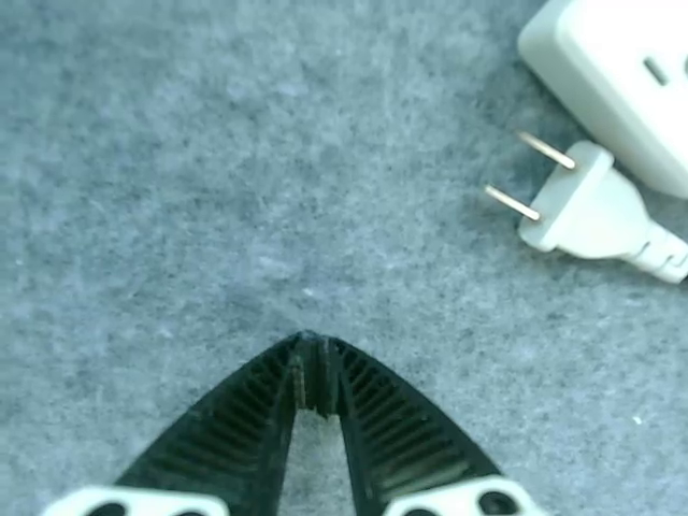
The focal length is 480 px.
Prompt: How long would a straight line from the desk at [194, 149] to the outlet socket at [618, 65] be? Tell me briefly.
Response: Somewhere around 9 cm.

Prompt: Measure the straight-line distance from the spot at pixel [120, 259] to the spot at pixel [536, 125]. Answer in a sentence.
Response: It's about 10 cm.

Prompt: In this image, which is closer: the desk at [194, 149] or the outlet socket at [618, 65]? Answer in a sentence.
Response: It's the outlet socket.

